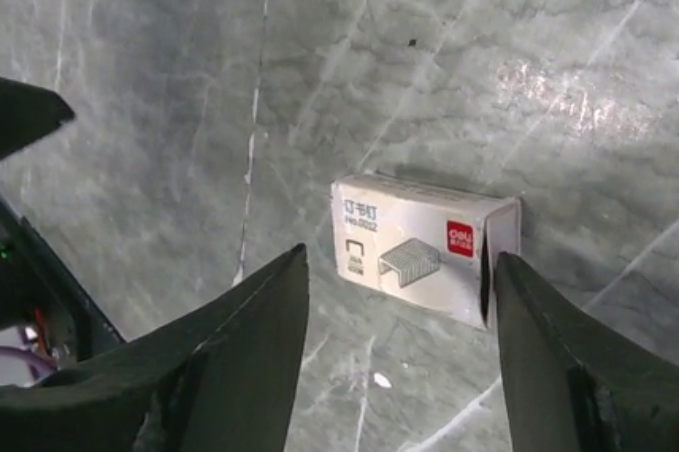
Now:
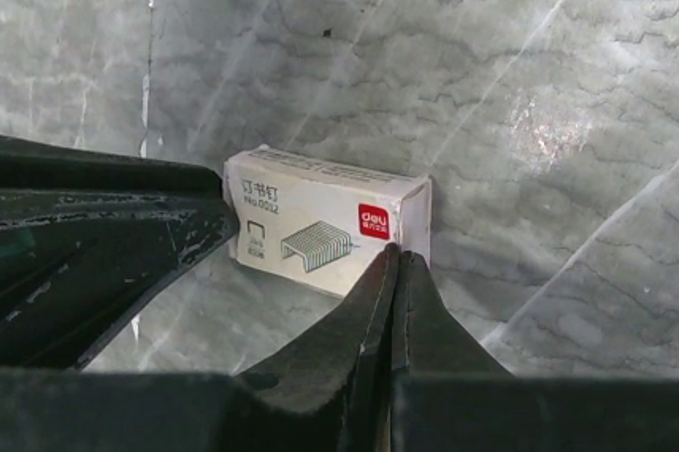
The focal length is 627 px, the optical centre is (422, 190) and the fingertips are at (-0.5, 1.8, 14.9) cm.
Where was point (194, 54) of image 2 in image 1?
[298, 58]
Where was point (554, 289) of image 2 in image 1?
[609, 297]
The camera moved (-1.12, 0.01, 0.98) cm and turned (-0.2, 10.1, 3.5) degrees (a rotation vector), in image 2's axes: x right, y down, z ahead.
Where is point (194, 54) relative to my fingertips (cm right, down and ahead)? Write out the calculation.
Match in image 1: (298, 58)
Lens distortion: small
Without the rotation = (298, 58) rotated by (0.2, -10.1, -3.5) degrees = (169, 60)
Disparity in x = 169 − 194 = -25 px
Pixels from centre = 169 − 422 = -253 px
Depth = (focal length × move right − pixels from centre × move ahead) ÷ disparity = (627 × (-1.12) − (-253) × 0.98) ÷ (-25) = (-702.24 − (-247.94)) ÷ (-25) = -454.3 ÷ (-25) = 18.2 cm
Right of the camera = (x − centre x) × depth ÷ focal length = (194 − 422) × 18.2 ÷ 627 = -6.6 cm
Down from the camera = (y − centre y) × depth ÷ focal length = (54 − 190) × 18.2 ÷ 627 = -3.9 cm
From the fingertips = (right, down, depth) − fingertips = (-6.6, -3.9, 18.2) − (-0.5, 1.8, 14.9) = (-6.1, -5.7, 3.3) cm
If I closed now, would that point be between the fingertips? no
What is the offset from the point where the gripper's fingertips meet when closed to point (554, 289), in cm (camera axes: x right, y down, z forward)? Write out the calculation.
Match in image 1: (609, 297)
Lens distortion: small
Without the rotation = (609, 297) rotated by (0.2, -10.1, -3.5) degrees = (499, 283)
Disparity in x = 499 − 554 = -55 px
Pixels from centre = 499 − 422 = 77 px
Depth = (focal length × move right − pixels from centre × move ahead) ÷ disparity = (627 × (-1.12) − 77 × 0.98) ÷ (-55) = (-702.24 − 75.46) ÷ (-55) = -777.7 ÷ (-55) = 14.1 cm
Right of the camera = (x − centre x) × depth ÷ focal length = (554 − 422) × 14.1 ÷ 627 = 3.0 cm
Down from the camera = (y − centre y) × depth ÷ focal length = (289 − 190) × 14.1 ÷ 627 = 2.2 cm
From the fingertips = (right, down, depth) − fingertips = (3.0, 2.2, 14.1) − (-0.5, 1.8, 14.9) = (3.5, 0.4, -0.8) cm
If I closed now, would that point be between the fingertips? maybe
